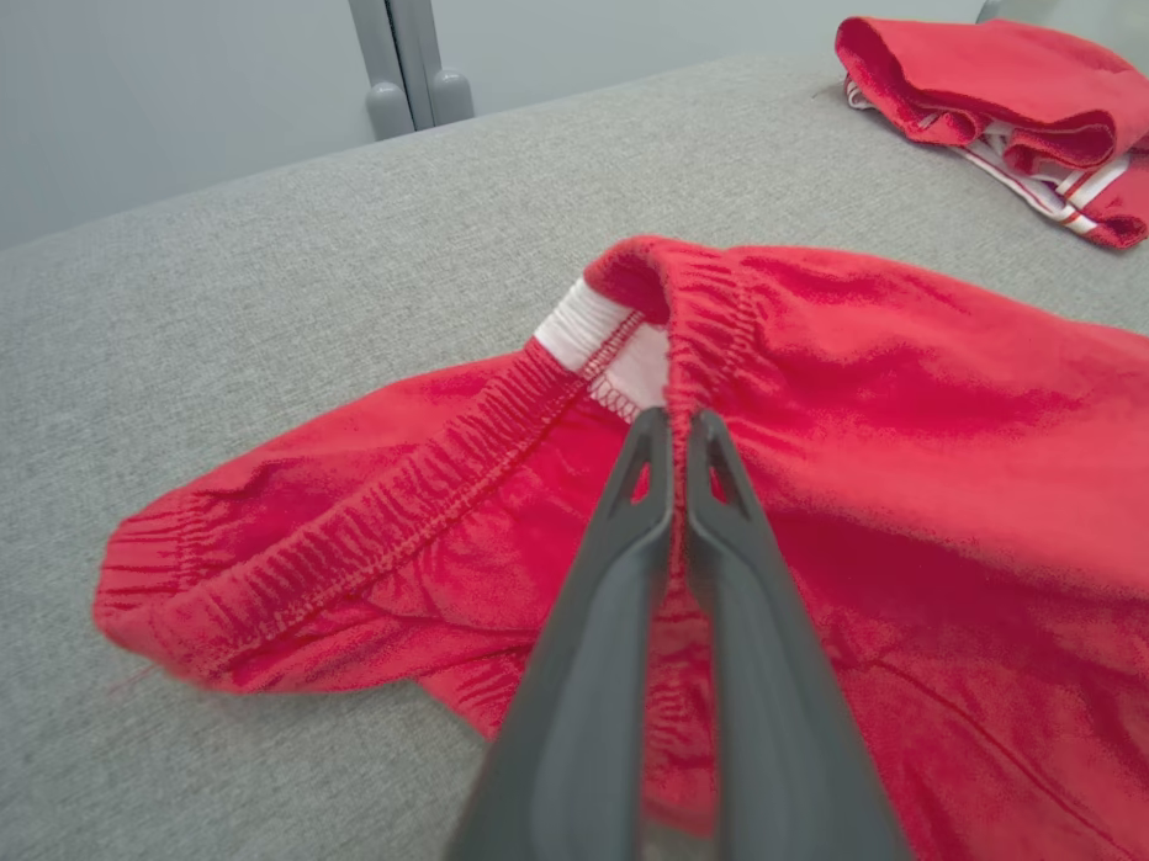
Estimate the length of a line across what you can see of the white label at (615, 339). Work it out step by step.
True span ≈ 2.1 cm
Endpoints: (589, 381), (634, 312)
Span in the image = √((634 − 589)² + (381 − 312)²) = 82 px
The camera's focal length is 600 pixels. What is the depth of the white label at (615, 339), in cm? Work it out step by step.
Distance from the camera = focal length × true span ÷ span in the image = 600 × 2.1 ÷ 82 = 15.4 cm
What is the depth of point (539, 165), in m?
0.289
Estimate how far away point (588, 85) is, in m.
0.723
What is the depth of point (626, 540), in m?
0.078
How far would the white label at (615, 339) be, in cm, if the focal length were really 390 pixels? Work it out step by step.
Distance from the camera = focal length × true span ÷ span in the image = 390 × 2.1 ÷ 82 = 10.0 cm
